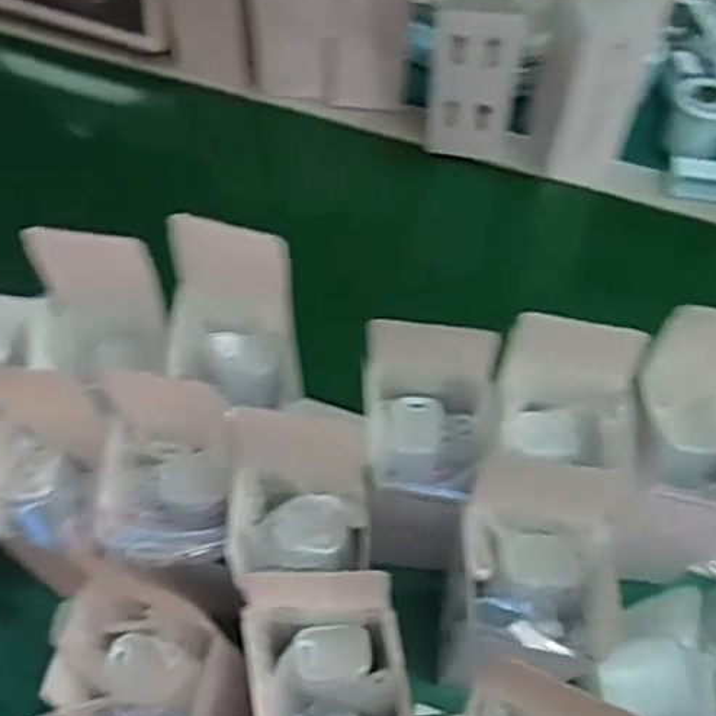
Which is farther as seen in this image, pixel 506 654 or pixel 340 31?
pixel 340 31

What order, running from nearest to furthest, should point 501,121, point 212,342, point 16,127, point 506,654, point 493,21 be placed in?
point 506,654 < point 212,342 < point 493,21 < point 501,121 < point 16,127

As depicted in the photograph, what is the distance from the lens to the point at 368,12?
769 mm

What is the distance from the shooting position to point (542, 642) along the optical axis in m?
0.448

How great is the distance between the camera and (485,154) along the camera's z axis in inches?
31.51

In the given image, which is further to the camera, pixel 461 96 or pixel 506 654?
pixel 461 96

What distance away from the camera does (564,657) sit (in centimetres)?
44.4

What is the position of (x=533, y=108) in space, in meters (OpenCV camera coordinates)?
(0.171, -0.241, 0.809)

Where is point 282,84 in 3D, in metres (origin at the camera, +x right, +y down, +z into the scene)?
(-0.076, -0.274, 0.847)

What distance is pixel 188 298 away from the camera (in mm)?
500

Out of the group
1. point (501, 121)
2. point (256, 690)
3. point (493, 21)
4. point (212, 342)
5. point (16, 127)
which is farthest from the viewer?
point (16, 127)

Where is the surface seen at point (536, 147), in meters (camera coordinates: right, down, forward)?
(0.172, -0.201, 0.799)

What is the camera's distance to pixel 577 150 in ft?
2.548

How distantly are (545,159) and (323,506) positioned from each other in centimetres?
48.1

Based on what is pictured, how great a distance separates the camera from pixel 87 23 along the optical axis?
0.880 metres

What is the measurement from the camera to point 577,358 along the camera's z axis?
459 mm

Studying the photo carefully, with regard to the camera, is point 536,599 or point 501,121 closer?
point 536,599

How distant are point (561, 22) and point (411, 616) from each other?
1.769 feet

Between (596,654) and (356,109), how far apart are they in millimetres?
600

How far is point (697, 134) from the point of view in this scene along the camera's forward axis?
0.803 m

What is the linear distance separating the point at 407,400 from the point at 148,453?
0.161 meters

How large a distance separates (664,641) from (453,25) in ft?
1.655

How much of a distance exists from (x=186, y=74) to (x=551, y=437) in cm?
58.3
